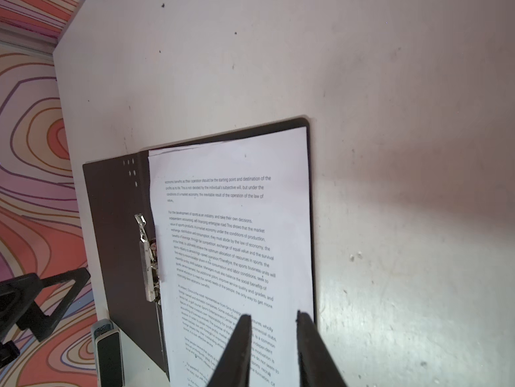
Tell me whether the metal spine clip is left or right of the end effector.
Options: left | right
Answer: left
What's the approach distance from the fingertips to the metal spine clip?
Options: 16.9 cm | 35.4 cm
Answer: 16.9 cm
